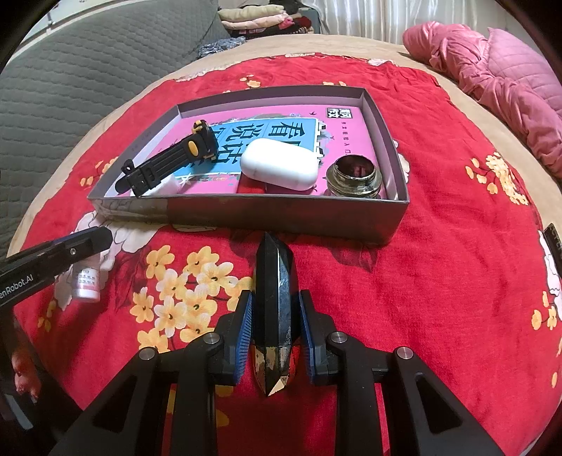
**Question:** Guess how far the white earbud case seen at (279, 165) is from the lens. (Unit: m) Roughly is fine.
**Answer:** 0.15

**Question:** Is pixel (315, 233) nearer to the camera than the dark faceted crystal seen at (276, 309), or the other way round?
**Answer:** dark faceted crystal seen at (276, 309)

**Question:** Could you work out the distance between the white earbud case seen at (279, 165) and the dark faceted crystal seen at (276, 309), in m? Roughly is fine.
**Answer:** 0.10

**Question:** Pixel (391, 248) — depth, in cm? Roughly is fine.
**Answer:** 13

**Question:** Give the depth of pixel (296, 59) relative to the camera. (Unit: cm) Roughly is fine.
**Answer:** 41

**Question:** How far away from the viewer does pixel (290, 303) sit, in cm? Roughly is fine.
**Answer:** 10

